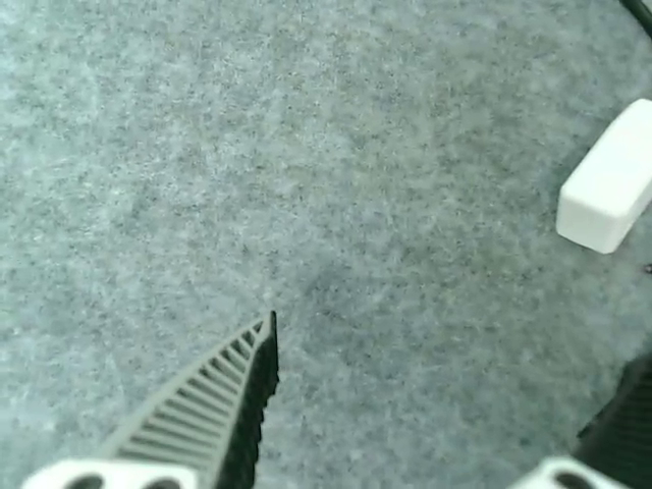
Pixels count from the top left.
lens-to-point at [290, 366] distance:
6.3 inches.
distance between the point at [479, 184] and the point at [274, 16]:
4.1 inches.
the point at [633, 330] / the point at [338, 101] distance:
5.3 inches.
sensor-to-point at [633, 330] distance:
6.4 inches.
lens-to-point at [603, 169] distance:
5.8 inches.
